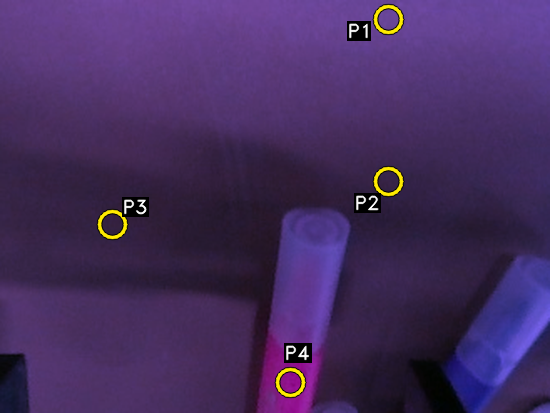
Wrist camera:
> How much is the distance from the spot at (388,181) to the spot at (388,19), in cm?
About 4.0 centimetres, straight-line.
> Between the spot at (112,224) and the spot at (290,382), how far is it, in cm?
Estimated: 6.4 centimetres.
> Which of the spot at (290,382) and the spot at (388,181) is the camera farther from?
Farther: the spot at (290,382)
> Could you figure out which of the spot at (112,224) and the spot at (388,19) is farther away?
The spot at (112,224) is further.
